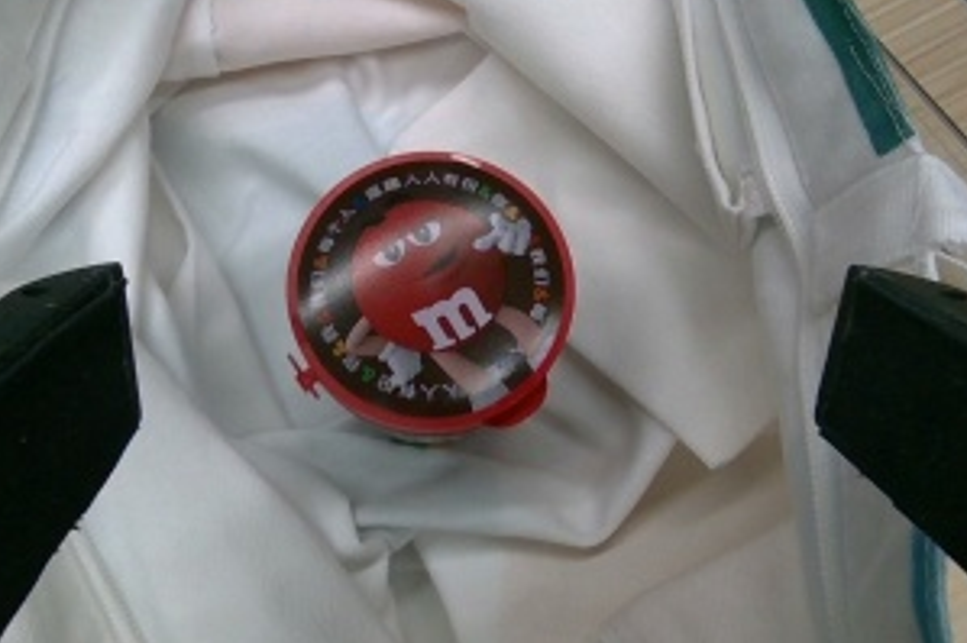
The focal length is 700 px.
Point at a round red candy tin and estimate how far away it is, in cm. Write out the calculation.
Position in the image: (428, 263)
Edge pixels: (289, 295), (570, 295)
Apparent span = 570 - 289 = 281 px
True span ≈ 6.2 cm
Depth = focal length × true span / apparent span = 700 × 6.2 / 281 = 15.4 cm
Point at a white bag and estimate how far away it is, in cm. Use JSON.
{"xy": [176, 56], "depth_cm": 23.6}
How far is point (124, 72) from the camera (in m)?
0.210
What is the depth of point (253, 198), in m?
0.250
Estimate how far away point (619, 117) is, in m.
0.213
